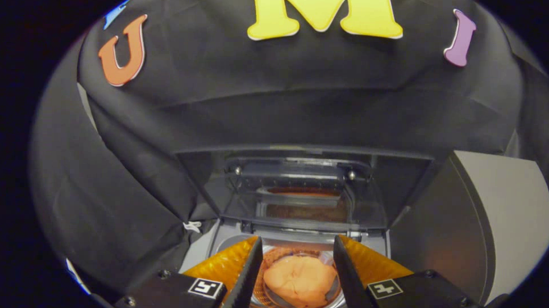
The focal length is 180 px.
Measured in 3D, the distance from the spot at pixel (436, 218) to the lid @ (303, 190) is 211 millimeters.
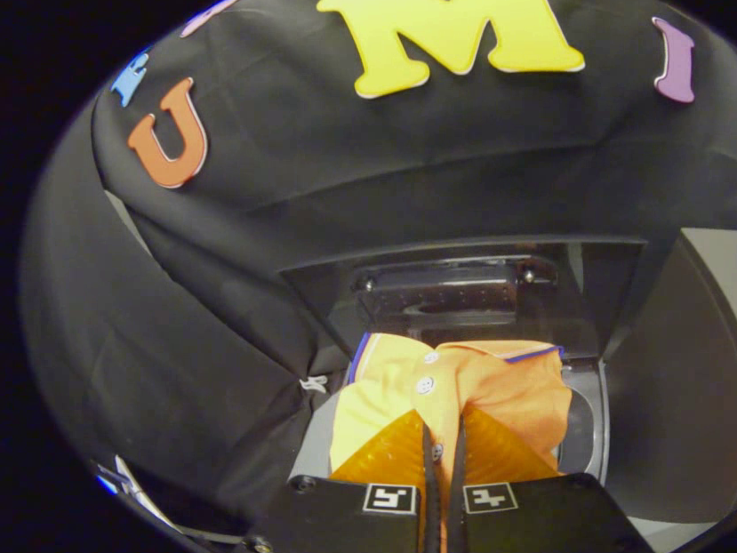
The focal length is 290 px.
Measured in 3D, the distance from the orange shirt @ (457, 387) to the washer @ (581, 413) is 265 millimeters.
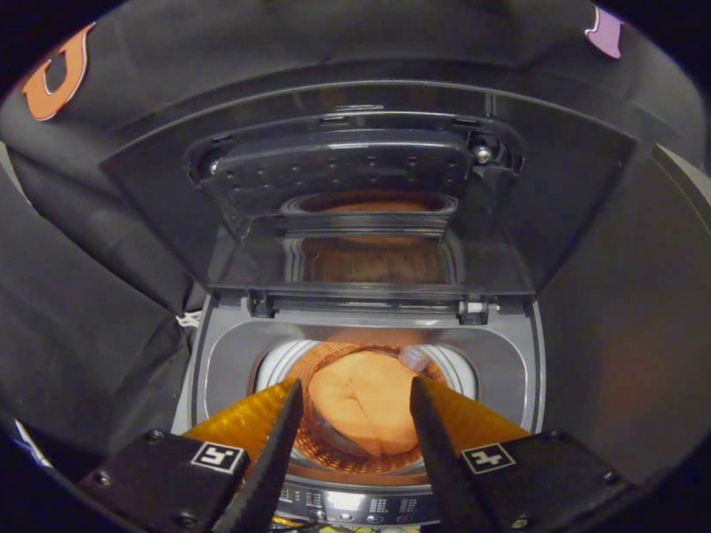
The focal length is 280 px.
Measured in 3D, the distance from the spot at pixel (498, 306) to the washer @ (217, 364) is 284 millimeters.
